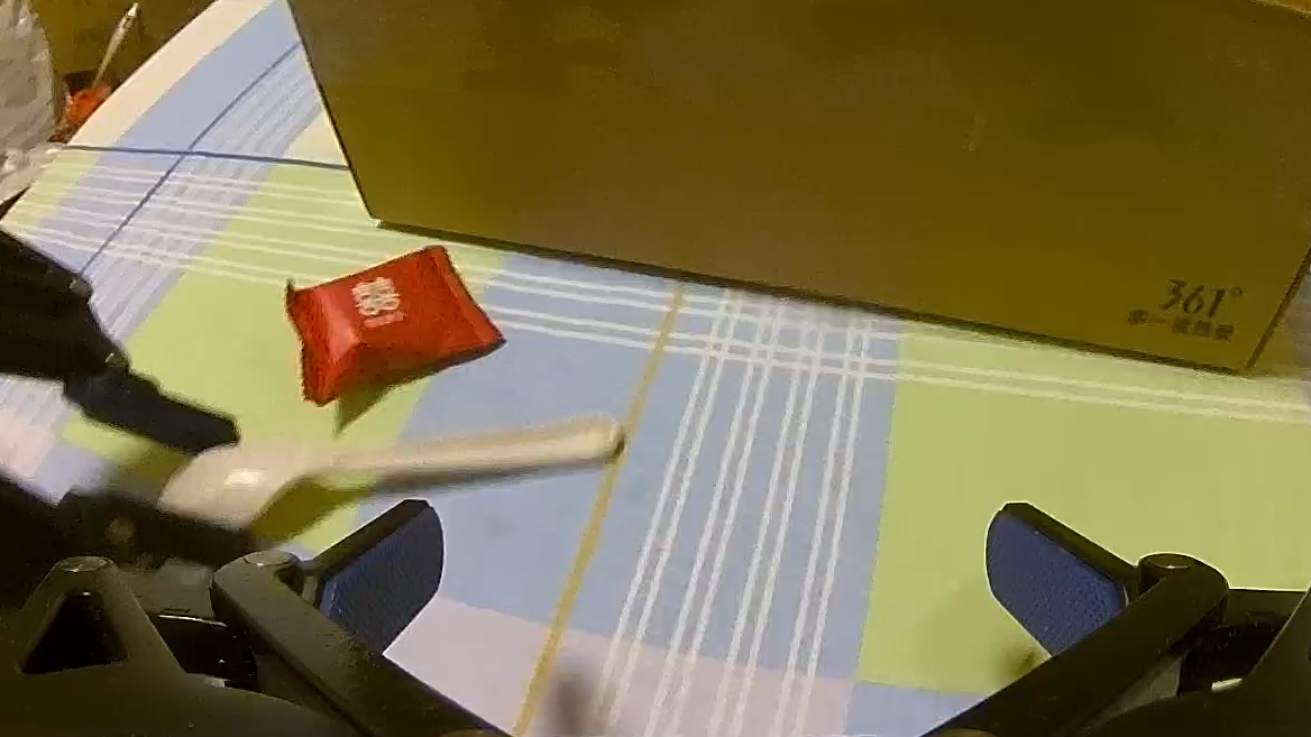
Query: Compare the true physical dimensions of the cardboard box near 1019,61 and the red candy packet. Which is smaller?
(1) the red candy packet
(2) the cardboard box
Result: 1
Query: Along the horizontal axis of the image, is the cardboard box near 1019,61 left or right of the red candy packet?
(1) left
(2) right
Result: 2
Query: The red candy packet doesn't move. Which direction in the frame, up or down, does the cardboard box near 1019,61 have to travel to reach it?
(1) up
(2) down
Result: 2
